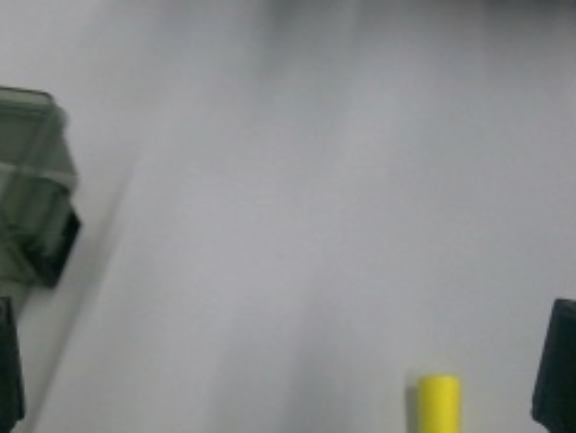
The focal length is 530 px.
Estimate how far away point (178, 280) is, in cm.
19.1
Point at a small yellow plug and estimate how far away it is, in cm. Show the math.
Position in the image: (438, 417)
Edge pixels: (416, 419), (460, 419)
Apparent span = 460 - 416 = 44 px
Real span ≈ 1.3 cm
Distance from the camera = focal length · real span / apparent span = 530 · 1.3 / 44 = 15.7 cm
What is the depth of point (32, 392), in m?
0.170
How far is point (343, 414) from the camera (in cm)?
16.8
